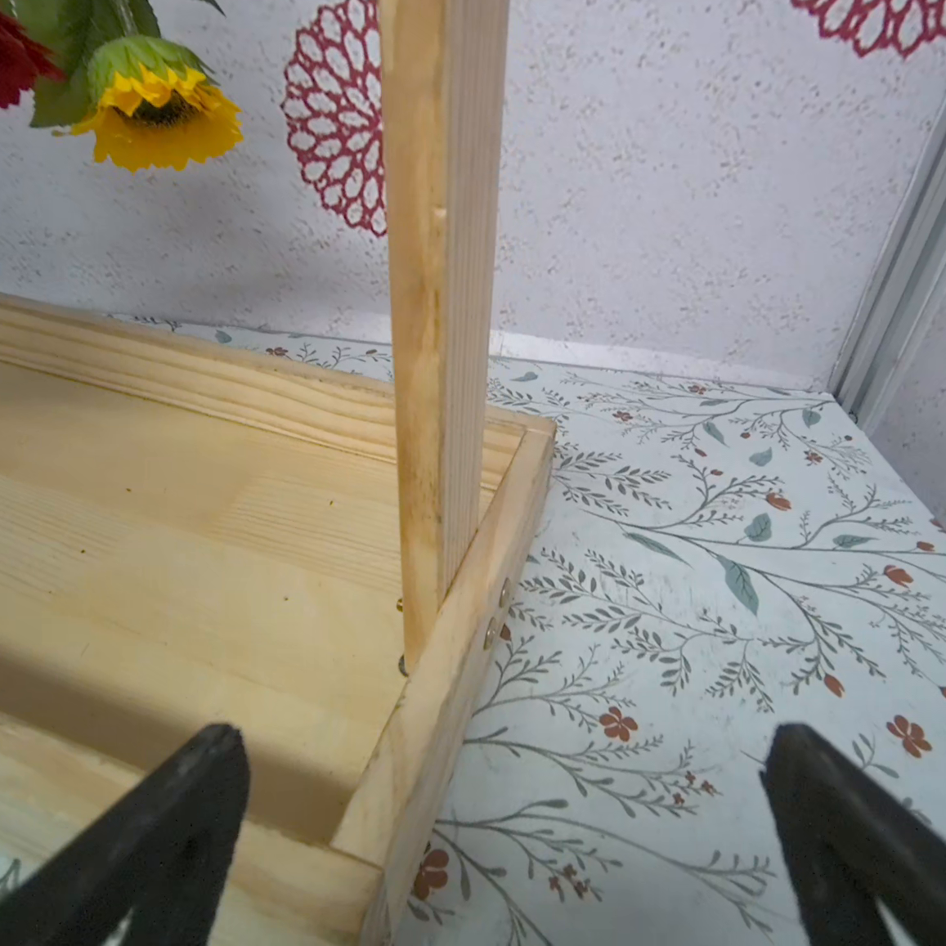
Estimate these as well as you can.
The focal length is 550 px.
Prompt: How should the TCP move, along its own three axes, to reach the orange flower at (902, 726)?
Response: You'd move 7.0 inches right, 5.1 inches down and 4.3 inches forward.

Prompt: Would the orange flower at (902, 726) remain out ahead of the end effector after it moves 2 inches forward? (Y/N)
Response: Y.

